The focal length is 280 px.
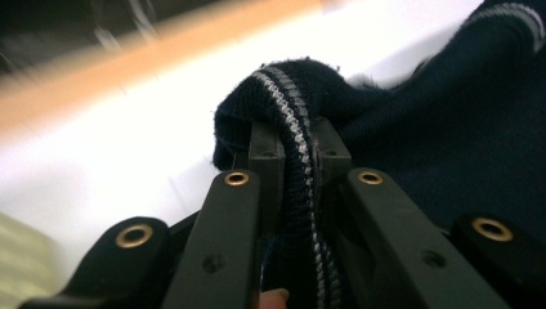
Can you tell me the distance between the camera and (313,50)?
0.928ft

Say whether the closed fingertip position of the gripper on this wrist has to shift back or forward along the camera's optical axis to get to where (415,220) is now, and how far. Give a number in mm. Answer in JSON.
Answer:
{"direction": "back", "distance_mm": 46}

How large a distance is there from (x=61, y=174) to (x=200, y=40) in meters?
0.191

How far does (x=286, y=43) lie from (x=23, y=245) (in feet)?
0.861

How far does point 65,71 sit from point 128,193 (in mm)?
194

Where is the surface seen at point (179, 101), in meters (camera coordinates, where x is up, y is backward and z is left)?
(0.048, -0.248, 0.083)

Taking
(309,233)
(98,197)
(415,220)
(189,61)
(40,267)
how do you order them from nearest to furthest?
(415,220)
(309,233)
(40,267)
(98,197)
(189,61)

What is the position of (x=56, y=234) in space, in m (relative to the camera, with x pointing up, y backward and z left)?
(-0.053, -0.183, 0.143)

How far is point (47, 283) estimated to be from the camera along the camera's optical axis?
0.499 ft

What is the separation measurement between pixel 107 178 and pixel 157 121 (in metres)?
0.060

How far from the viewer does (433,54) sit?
0.915 ft

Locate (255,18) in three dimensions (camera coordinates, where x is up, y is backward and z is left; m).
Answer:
(0.161, -0.330, 0.021)

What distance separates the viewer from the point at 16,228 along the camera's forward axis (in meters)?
0.148

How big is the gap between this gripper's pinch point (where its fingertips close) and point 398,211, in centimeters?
5.2

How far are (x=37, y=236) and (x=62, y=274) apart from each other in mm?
28

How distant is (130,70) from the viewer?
0.284 meters

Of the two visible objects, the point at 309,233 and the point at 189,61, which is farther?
the point at 189,61

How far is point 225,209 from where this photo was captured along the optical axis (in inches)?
2.62

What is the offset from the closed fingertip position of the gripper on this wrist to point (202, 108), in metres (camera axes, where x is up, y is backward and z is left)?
(0.035, -0.135, 0.066)

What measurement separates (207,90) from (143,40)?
0.140m

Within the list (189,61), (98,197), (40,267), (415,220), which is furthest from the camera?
(189,61)

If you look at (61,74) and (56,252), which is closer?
(56,252)

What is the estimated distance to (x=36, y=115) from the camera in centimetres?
24.8

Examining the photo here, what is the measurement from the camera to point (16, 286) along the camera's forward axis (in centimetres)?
13.2

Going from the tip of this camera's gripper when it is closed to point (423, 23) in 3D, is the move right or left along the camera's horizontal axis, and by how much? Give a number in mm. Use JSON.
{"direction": "right", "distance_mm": 161}

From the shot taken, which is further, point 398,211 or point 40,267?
point 40,267

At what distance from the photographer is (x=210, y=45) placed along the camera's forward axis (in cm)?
29.7
